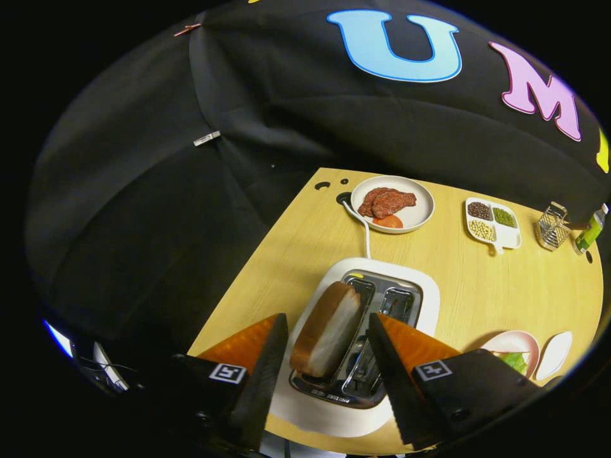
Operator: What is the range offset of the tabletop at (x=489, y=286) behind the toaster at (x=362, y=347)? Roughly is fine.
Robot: The tabletop at (x=489, y=286) is farther by 0.13 m.
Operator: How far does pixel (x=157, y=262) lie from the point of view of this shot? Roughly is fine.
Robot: Maybe 0.58 m.
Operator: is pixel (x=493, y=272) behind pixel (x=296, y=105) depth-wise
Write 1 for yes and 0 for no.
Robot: 0
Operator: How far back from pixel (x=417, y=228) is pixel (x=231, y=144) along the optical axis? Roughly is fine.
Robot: Estimated 0.30 m.
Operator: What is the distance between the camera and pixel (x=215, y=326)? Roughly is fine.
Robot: Roughly 0.36 m.
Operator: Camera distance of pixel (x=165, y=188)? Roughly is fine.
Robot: 0.57 m from the camera.
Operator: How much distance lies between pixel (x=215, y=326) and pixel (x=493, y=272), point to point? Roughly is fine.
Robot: roughly 0.59 m
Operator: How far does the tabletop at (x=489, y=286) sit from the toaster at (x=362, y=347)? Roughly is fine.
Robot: ~0.33 m
